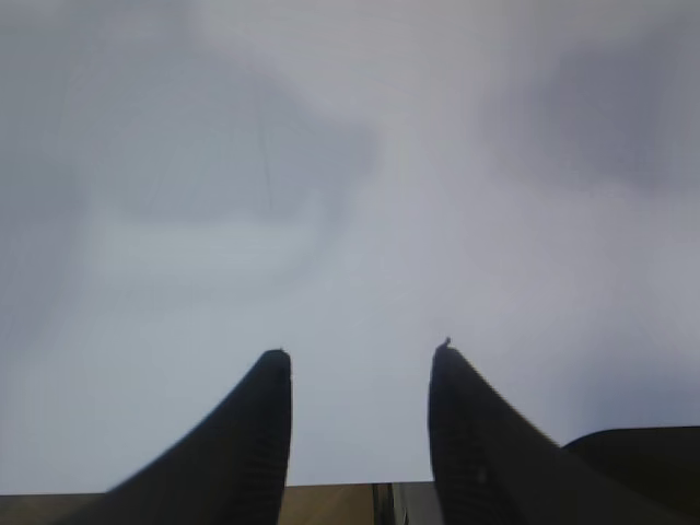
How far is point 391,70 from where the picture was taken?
0.244 m

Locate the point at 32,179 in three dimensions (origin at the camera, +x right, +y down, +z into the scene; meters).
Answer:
(-0.150, -0.031, 0.256)

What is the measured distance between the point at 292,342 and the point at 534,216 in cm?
13.1

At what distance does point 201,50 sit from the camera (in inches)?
9.63

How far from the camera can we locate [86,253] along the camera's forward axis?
26.0cm

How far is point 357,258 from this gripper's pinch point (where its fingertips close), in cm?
14.0

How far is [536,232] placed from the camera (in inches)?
10.00

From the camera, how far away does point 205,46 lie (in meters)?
0.244

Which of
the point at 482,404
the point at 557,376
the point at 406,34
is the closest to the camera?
the point at 482,404

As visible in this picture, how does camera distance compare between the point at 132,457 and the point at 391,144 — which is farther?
the point at 132,457

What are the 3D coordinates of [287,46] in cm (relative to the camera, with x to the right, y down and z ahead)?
(-2.8, -8.9, 24.3)

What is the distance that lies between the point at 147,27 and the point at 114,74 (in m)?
0.026

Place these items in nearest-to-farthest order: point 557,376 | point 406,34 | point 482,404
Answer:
1. point 482,404
2. point 406,34
3. point 557,376

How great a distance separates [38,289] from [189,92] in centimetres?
12.1

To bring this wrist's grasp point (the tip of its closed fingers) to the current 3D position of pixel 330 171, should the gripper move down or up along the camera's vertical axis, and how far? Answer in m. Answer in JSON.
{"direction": "up", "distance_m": 0.066}

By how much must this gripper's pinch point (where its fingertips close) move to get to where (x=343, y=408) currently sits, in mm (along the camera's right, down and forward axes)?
(-5, 50, 149)

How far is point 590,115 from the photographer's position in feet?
0.805

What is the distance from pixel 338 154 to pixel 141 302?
12.0cm

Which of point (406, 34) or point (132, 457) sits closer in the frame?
point (406, 34)

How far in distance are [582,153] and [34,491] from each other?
0.319m

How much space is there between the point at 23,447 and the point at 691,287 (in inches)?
13.32

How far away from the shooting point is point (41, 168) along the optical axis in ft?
0.836

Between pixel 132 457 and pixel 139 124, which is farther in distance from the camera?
pixel 132 457

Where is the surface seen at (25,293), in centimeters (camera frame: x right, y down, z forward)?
(-15.8, 2.4, 26.4)

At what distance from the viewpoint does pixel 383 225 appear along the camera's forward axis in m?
0.255

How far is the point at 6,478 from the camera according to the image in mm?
279

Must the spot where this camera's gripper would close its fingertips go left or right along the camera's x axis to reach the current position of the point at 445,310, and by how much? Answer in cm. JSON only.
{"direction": "right", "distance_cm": 4.4}
